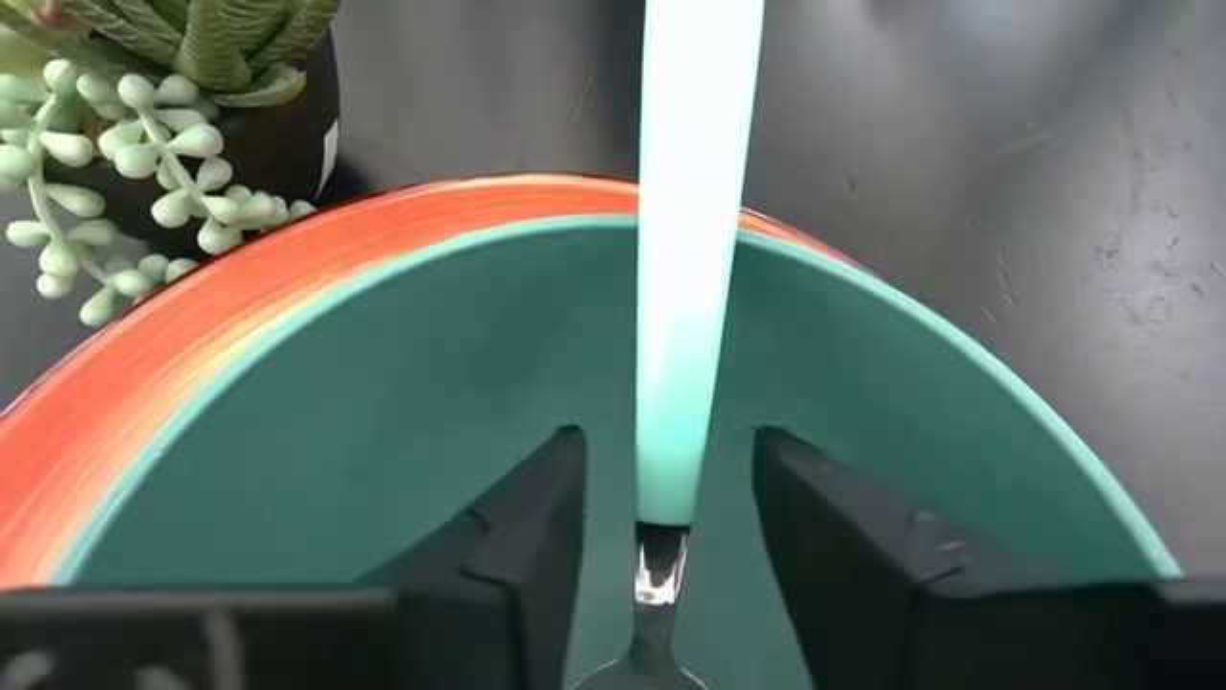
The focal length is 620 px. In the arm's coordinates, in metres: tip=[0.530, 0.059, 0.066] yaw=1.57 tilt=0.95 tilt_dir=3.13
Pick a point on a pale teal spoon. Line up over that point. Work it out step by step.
Pale teal spoon: at (694, 229)
Where the gripper would land: (675, 458)
Gap right in the image ≈ 0.000 m
Gap up in the image ≈ 0.016 m
Image right, in the arm's axes = (cos(yaw), sin(yaw)) = (cos(1.57), sin(1.57)) = (0.001, 1.000)
Image up, in the arm's axes = (-sin(yaw), cos(yaw)) = (-1.000, 0.001)
Move = gap right · image right + gap up · image up = 0.000 · (0.001, 1.000) + 0.016 · (-1.000, 0.001) = (-0.016, 0.000) m
Goal = tip + move = (0.530, 0.059) + (-0.016, 0.000) = (0.514, 0.059) m
Distance to move = √((-0.016)² + 0.000²) = 0.016 m
Lined up to begin with (within 0.02 m)? 0.016 < 0.02, so yes
